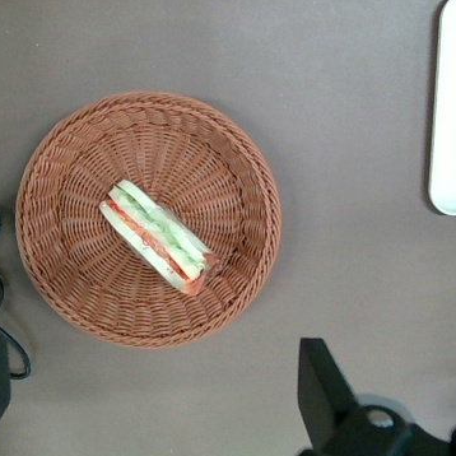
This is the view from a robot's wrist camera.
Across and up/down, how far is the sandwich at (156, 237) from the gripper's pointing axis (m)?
The sideways and vertical offset from the gripper's axis to the sandwich at (156, 237) is 0.026 m to the left and 0.058 m down.
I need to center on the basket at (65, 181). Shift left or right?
The answer is left.
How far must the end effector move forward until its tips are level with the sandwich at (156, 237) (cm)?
Still 34.3 cm.
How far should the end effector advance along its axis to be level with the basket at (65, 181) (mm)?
The basket at (65, 181): 414 mm.
